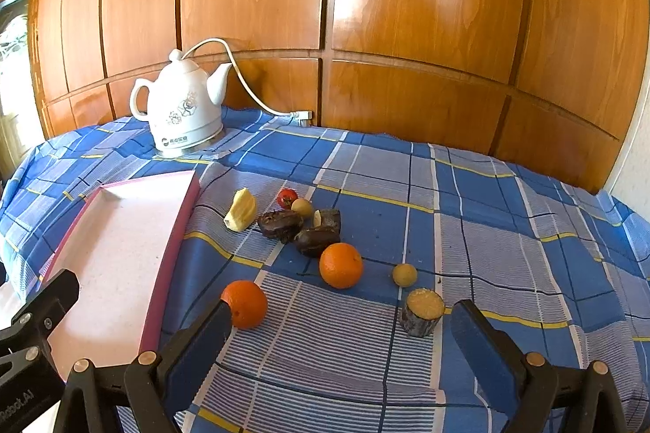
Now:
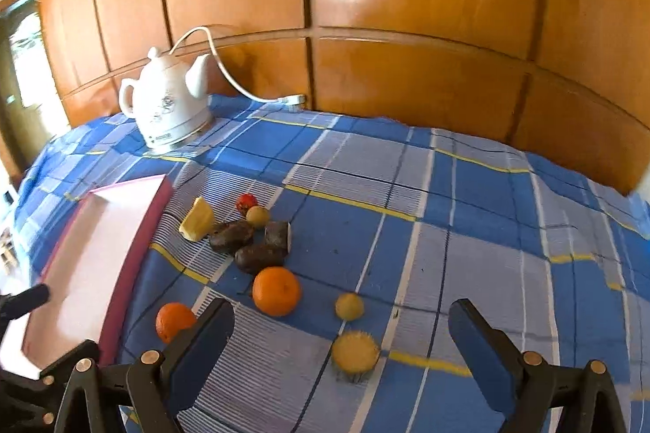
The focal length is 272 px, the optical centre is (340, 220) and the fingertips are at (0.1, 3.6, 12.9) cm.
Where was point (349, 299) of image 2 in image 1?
[406, 268]
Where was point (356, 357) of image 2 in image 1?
[428, 307]
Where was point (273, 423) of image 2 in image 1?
[363, 383]
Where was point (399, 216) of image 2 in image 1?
[421, 209]
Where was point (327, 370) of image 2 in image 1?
[397, 329]
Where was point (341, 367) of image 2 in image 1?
[418, 317]
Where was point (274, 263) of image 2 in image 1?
[335, 241]
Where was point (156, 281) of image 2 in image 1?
[205, 266]
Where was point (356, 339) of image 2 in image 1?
[423, 294]
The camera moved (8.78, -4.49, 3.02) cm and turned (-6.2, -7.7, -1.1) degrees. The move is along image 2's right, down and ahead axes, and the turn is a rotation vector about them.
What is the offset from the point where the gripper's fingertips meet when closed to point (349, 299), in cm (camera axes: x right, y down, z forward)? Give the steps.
In image 1: (406, 268)
Lens distortion: small
Corrected for the turn = (406, 268) rotated by (6.2, 7.7, 1.1) degrees = (444, 241)
Disparity in x = 444 - 349 = 95 px
Pixels from centre = 444 - 340 = 104 px
Depth = (focal length * move right - pixels from centre * move ahead) / disparity = (272 * 8.78 - 104 * 3.02) / 95 = (2388.16 - 314.08) / 95 = 2074.08 / 95 = 21.8 cm
Right of the camera ≈ 0.8 cm
Down from the camera ≈ 6.5 cm
Offset = (right, down, depth) - fingertips = (0.8, 6.5, 21.8) - (0.1, 3.6, 12.9) = (0.7, 2.9, 8.9) cm
Would closing now pinch that exact spot? no
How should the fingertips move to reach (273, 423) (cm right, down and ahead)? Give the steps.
In image 1: (363, 383)
Lens distortion: too large to triangulate
Depth ≈ 15.4 cm
Right of the camera ≈ -4.9 cm
Down from the camera ≈ 14.8 cm
Offset = (right, down, depth) - fingertips = (-4.9, 14.8, 15.4) - (0.1, 3.6, 12.9) = (-5.0, 11.2, 2.5) cm
Would closing now pinch that exact spot? no
